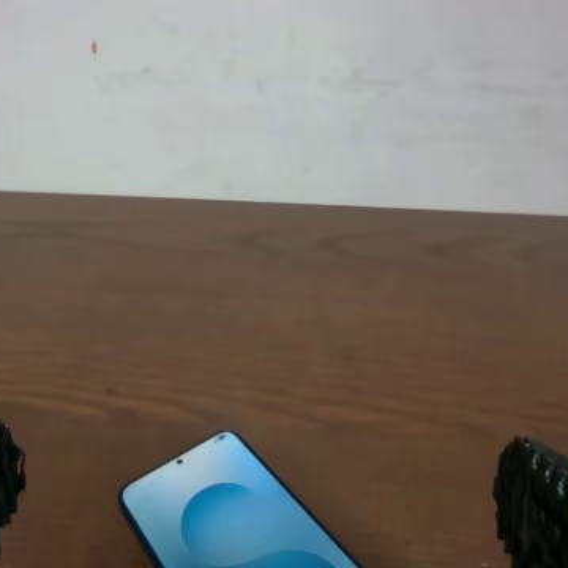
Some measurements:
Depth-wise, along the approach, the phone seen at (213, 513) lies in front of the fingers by 11 cm.
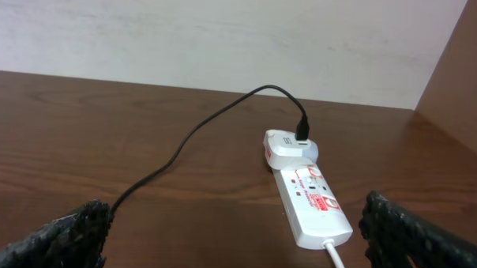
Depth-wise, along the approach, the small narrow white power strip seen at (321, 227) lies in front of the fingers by 13 cm.
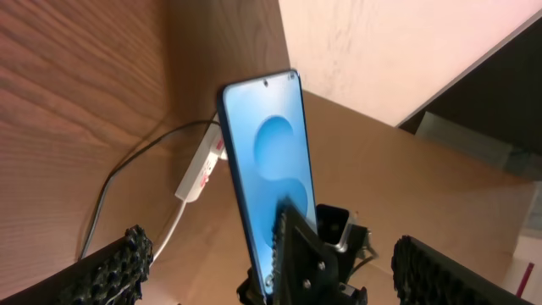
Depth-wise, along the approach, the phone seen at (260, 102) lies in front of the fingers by 10 cm.
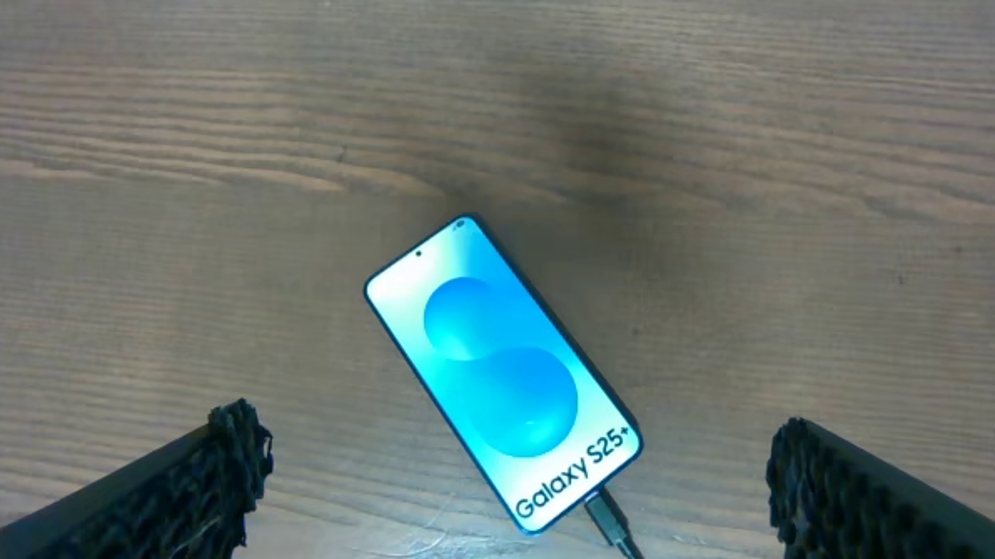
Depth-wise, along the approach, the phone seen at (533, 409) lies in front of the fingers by 14 cm.
